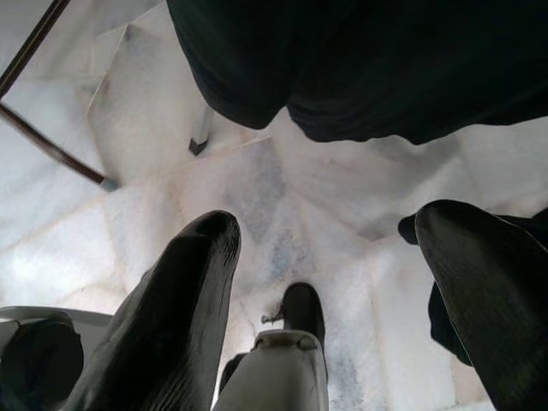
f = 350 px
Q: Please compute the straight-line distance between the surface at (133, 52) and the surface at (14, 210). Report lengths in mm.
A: 392 mm.
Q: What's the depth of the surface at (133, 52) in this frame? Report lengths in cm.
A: 69 cm.
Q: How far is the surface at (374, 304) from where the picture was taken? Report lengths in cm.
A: 64 cm.
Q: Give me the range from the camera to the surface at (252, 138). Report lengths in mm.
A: 664 mm.
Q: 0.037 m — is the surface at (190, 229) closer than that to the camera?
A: No.
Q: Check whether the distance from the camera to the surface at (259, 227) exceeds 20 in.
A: Yes.
